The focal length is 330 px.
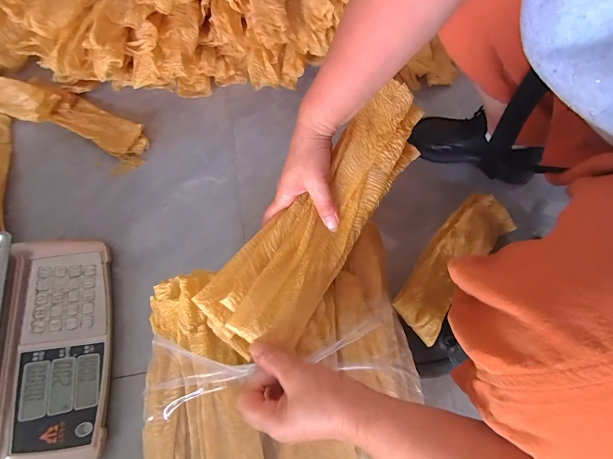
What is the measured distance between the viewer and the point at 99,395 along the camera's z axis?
1.648 feet

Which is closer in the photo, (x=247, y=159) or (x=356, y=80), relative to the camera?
(x=356, y=80)

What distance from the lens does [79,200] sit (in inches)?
25.78

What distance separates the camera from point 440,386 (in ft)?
1.654

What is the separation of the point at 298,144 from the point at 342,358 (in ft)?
0.796

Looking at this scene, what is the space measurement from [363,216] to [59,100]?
0.720 m

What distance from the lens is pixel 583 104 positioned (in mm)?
188

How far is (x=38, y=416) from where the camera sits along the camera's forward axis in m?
0.463

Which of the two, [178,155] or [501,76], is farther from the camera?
[178,155]

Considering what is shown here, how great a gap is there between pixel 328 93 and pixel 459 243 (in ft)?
1.121

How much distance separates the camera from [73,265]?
555 mm

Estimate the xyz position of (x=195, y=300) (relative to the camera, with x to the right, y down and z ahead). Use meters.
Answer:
(-0.115, 0.074, 0.351)

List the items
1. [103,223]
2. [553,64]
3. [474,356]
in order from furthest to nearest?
[103,223], [553,64], [474,356]

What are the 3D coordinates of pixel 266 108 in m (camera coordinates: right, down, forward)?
(-0.087, -0.269, 0.741)

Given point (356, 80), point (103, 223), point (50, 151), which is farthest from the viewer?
point (50, 151)

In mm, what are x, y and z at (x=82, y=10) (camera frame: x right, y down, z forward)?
(-411, -403, 623)

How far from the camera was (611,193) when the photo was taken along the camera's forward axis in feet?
0.613

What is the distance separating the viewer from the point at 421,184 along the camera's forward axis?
665mm

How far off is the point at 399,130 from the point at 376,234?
139mm

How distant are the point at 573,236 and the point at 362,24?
0.259 meters

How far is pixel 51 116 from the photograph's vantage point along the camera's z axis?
0.724 metres

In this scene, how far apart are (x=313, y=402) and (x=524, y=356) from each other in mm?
176

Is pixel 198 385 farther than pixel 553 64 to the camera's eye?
Yes
